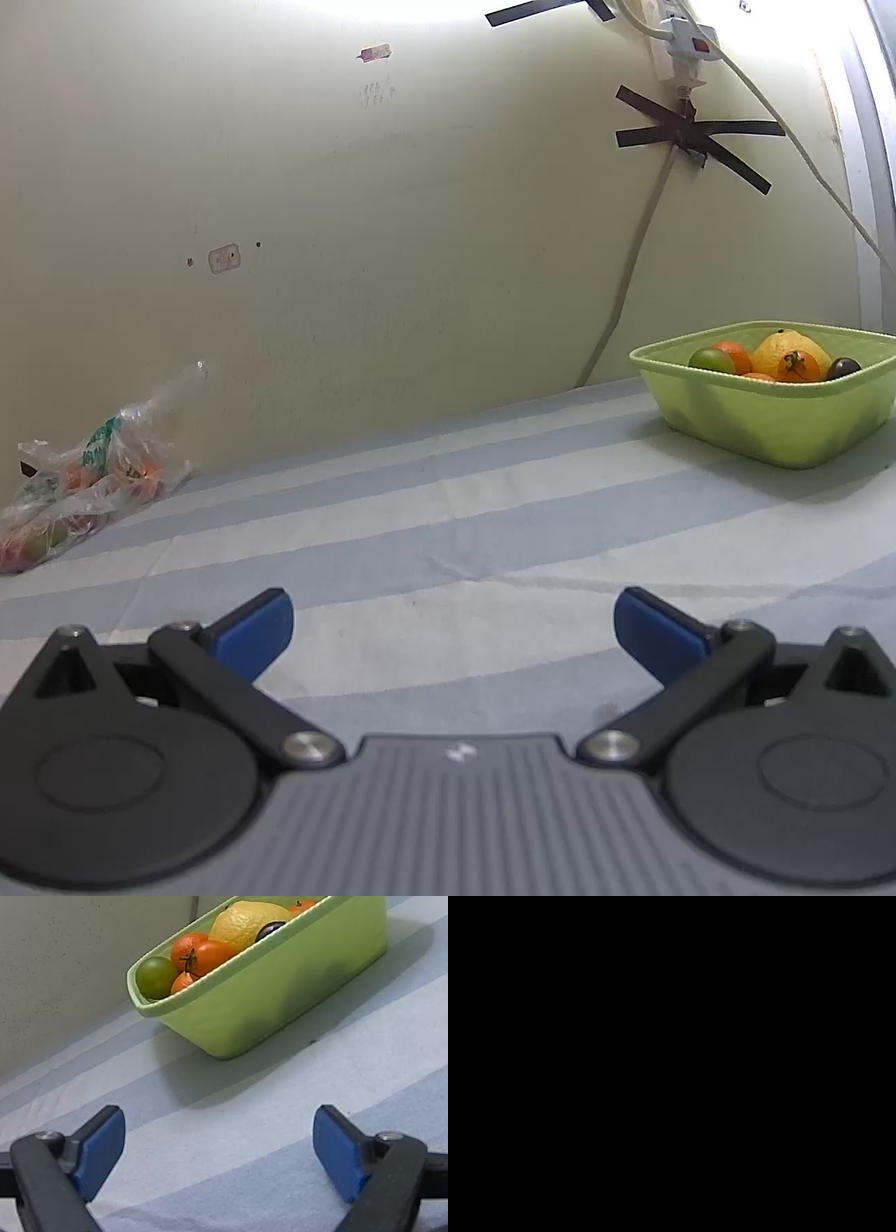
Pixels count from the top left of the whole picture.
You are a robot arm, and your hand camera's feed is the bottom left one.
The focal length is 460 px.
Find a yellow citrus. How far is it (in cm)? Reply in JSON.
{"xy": [246, 921], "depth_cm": 27.0}
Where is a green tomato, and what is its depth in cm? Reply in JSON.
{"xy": [154, 976], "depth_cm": 29.1}
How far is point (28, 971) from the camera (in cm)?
54.1
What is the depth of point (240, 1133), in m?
0.198
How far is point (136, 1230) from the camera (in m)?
0.177
